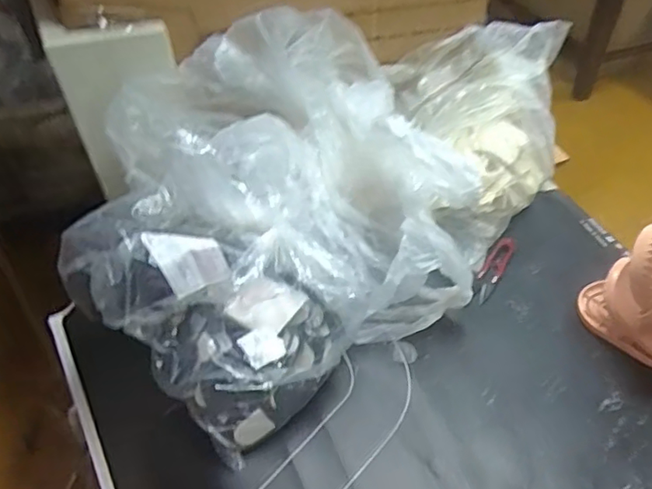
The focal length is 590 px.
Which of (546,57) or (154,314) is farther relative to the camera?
(546,57)

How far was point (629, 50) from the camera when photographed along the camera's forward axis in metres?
2.026

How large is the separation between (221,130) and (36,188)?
3.444 feet

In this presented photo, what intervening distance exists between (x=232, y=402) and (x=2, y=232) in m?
1.264

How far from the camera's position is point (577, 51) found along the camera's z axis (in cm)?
185.7

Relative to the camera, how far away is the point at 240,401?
0.467 m

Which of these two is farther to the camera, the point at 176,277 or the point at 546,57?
the point at 546,57

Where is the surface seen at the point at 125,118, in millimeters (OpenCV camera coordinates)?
(-164, -103, 547)

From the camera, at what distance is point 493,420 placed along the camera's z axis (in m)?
0.483

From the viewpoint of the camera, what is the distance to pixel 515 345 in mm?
537

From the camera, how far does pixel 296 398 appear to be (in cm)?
48.2

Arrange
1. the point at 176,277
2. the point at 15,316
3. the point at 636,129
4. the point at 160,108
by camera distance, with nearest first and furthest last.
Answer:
the point at 176,277, the point at 160,108, the point at 15,316, the point at 636,129

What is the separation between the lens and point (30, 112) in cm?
132.2

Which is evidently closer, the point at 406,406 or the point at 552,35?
the point at 406,406

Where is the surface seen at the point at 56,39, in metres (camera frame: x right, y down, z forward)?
(-0.220, -0.169, 0.564)

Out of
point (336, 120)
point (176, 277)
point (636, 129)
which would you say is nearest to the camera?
point (176, 277)

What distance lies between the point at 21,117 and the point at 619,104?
68.09 inches

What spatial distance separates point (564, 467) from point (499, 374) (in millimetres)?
103

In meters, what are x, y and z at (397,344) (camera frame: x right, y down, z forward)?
(0.068, 0.094, 0.538)

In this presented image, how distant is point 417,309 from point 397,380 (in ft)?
0.252

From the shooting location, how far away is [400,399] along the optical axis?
505 millimetres

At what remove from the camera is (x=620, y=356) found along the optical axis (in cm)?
52.3

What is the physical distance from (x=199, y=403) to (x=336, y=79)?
1.125ft
